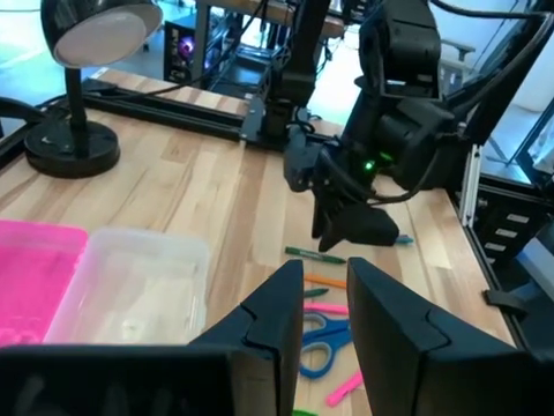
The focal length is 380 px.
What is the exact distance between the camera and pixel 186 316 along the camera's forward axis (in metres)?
0.409

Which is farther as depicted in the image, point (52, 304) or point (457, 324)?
point (52, 304)

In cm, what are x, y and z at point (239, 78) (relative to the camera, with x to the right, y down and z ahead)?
(-28.0, -98.1, 284.9)

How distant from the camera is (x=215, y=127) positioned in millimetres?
712

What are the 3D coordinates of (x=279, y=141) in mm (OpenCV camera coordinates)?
(6, -126, 716)

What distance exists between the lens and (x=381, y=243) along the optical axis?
1.329 ft

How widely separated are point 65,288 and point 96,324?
2.34 inches

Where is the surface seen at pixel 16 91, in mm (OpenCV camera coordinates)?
(-1633, -729, 2410)

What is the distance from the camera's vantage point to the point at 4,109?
0.589 metres

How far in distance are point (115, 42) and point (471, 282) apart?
572 mm

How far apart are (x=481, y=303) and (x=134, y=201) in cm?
51.3

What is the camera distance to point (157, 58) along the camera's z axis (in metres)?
3.087

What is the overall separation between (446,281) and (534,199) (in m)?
0.382

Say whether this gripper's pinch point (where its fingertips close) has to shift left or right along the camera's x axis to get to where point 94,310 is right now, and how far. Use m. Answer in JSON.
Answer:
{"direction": "left", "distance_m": 0.203}

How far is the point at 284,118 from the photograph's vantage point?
2.280 ft

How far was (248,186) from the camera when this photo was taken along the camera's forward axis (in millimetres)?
617

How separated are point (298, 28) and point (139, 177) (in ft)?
1.103

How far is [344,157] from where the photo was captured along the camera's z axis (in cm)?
41.0

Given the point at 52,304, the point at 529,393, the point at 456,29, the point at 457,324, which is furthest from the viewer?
the point at 456,29

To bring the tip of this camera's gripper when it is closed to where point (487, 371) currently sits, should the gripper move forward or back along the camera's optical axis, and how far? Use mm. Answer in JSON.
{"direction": "back", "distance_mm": 68}

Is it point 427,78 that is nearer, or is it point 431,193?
point 427,78

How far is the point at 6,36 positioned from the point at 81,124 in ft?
10.712

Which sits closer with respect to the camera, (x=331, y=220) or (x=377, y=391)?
(x=377, y=391)

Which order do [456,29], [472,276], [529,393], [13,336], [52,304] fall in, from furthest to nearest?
[456,29] > [472,276] > [52,304] > [13,336] > [529,393]

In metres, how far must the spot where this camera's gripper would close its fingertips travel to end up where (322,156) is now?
0.317

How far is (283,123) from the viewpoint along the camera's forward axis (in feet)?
2.296

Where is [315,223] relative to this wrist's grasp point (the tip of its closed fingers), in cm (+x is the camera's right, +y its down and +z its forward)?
(3.8, 0.1, 39.7)
